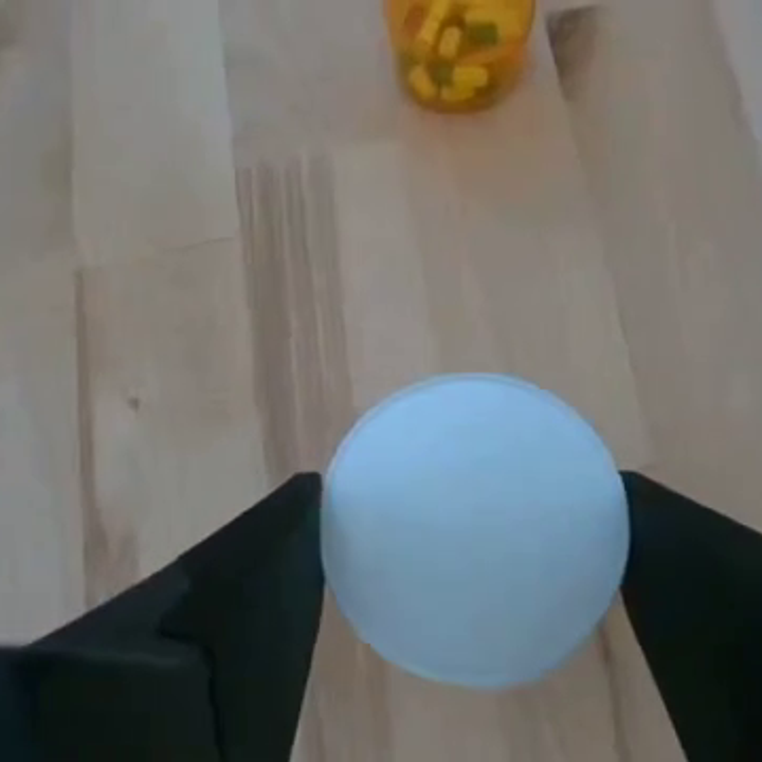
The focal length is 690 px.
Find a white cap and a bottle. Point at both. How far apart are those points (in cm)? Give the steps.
White cap: pixel (477, 519), depth ~ 9.6 cm
Bottle: pixel (458, 39), depth ~ 16.7 cm
Gap in the image plane ~ 10.4 cm
Depth gap = 16.7 - 9.6 = 7.1 cm
Distance = sqrt(gap in the image plane**2 + depth gap**2) = sqrt(10.4**2 + 7.1**2) = 12.6 cm
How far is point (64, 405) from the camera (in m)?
0.177
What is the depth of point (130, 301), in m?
0.182
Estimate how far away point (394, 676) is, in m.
0.154
